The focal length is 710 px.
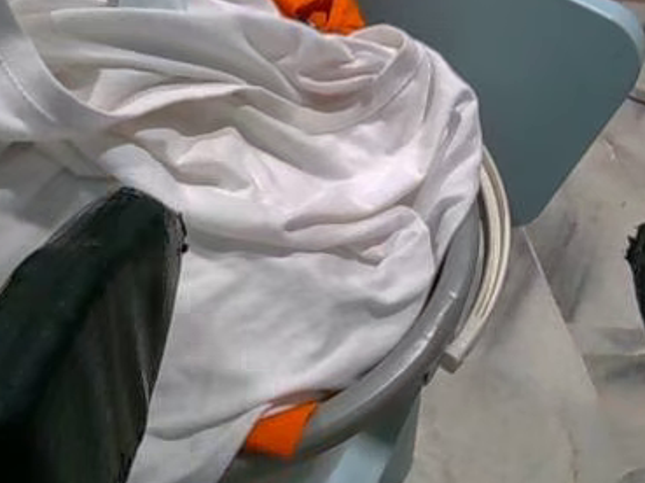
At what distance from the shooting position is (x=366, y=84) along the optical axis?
0.403m

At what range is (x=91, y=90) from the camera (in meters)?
0.311

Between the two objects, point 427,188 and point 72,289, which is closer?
point 72,289

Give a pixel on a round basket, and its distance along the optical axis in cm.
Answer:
[450, 319], 33.2 cm

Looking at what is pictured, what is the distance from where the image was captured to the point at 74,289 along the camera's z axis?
72 millimetres

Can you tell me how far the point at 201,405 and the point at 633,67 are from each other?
333mm

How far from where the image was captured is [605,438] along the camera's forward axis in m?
0.938

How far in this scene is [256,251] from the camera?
310mm

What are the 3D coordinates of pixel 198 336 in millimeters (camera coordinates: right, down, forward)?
(-50, 38, 291)

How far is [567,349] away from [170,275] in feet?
3.297

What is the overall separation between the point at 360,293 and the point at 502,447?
0.681 m

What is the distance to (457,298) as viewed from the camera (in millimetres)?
339

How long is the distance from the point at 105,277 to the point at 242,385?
21.4 centimetres

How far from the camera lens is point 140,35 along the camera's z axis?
0.327m

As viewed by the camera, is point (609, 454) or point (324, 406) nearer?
point (324, 406)

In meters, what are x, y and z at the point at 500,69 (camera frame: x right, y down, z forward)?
(0.120, -0.116, 0.469)

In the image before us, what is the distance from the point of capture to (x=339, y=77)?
1.317 ft

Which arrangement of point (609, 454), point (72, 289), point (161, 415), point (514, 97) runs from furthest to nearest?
point (609, 454)
point (514, 97)
point (161, 415)
point (72, 289)
